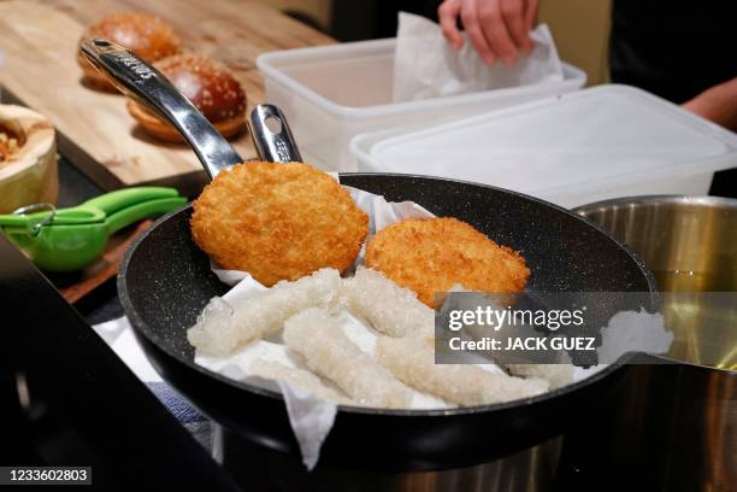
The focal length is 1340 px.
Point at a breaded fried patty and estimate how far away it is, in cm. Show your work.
Pixel: (278, 221)
Opposite edges: (193, 214), (367, 229)
Apparent size = sqrt((367 - 193)^2 + (229 - 214)^2) = 175 px
Physical size ≈ 9.5 cm
Depth = focal length * physical size / apparent size = 1340 * 9.5 / 175 = 72.7 cm
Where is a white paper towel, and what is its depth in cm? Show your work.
Pixel: (357, 331)
Opposite edges: (289, 420), (378, 195)
Apparent size = sqrt((378 - 289)^2 + (420 - 195)^2) = 242 px
Physical size ≈ 11.8 cm
Depth = focal length * physical size / apparent size = 1340 * 11.8 / 242 = 65.3 cm
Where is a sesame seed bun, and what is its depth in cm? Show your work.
Pixel: (200, 94)
Opposite edges: (128, 101), (245, 93)
Apparent size = sqrt((245 - 128)^2 + (101 - 93)^2) = 117 px
Physical size ≈ 11.0 cm
Depth = focal length * physical size / apparent size = 1340 * 11.0 / 117 = 126.0 cm
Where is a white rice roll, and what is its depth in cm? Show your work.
Pixel: (450, 375)
Opposite edges: (377, 353), (543, 392)
Apparent size = sqrt((543 - 377)^2 + (392 - 353)^2) = 171 px
Physical size ≈ 7.8 cm
Depth = focal length * physical size / apparent size = 1340 * 7.8 / 171 = 61.1 cm
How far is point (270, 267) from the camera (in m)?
0.722
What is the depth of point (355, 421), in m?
0.554
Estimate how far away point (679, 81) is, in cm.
142.0
